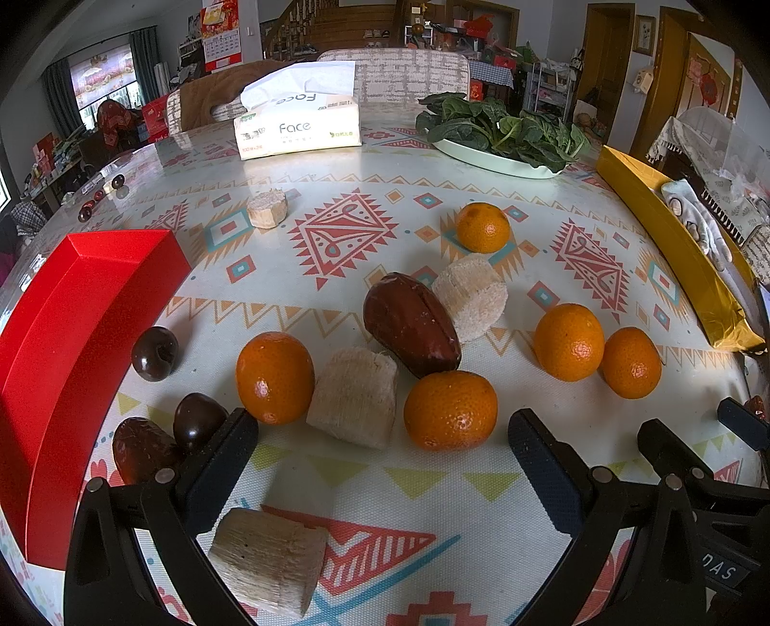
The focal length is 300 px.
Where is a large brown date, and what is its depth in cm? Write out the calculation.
Pixel: (404, 316)
Endpoints: (372, 286), (458, 366)
Apparent span = √((458 - 372)² + (366 - 286)²) = 117 px
Actual span ≈ 4.5 cm
Depth = focal length × actual span / apparent span = 300 × 4.5 / 117 = 11.5 cm
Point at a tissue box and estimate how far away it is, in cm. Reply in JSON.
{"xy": [298, 123], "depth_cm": 23.9}
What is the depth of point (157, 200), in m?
0.240
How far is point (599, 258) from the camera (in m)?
0.174
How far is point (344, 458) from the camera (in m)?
0.102
